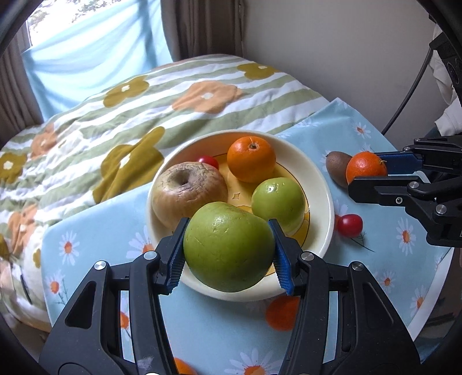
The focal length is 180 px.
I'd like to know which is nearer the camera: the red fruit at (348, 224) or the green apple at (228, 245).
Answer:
the green apple
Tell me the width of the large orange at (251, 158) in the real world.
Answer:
5.6cm
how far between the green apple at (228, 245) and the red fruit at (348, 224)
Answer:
17.0cm
